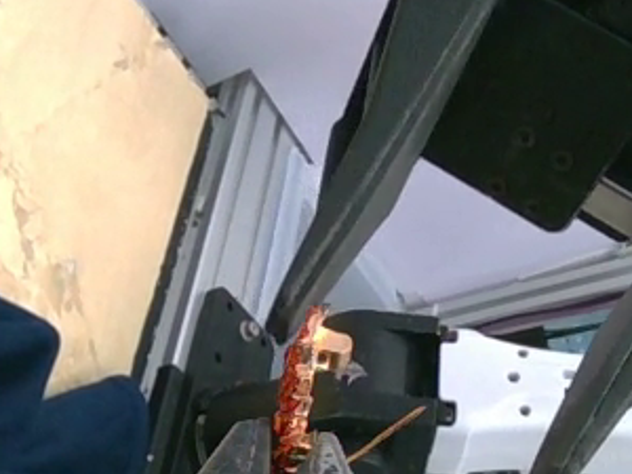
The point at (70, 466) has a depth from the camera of 0.401m.
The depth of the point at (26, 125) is 0.472m.
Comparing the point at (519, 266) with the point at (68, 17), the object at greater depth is the point at (519, 266).
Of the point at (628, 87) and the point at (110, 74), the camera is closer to the point at (628, 87).
